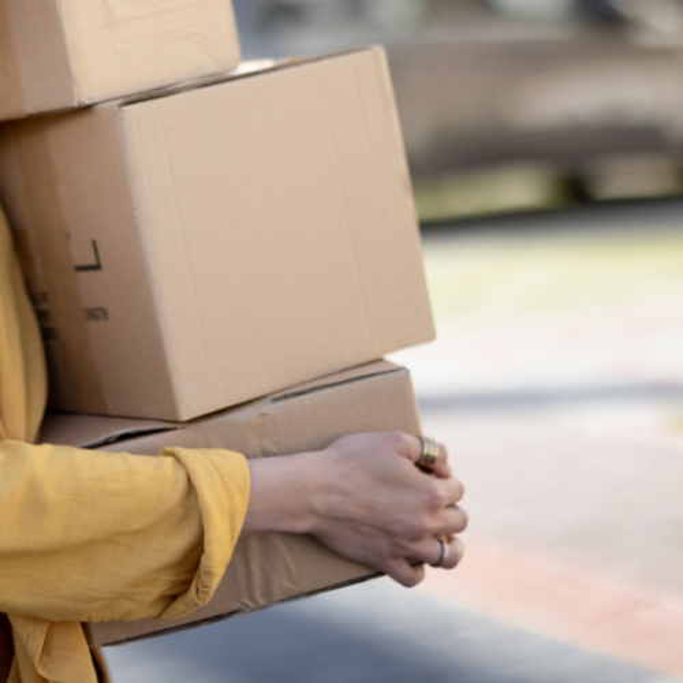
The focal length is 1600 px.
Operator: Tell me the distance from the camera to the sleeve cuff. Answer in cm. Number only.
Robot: 107
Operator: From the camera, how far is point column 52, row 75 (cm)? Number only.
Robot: 112
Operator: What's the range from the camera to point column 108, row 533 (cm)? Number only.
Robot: 105
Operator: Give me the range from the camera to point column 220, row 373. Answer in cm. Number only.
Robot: 115
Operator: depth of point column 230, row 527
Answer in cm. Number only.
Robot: 108
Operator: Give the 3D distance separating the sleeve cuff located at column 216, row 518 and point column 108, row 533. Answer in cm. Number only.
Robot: 7
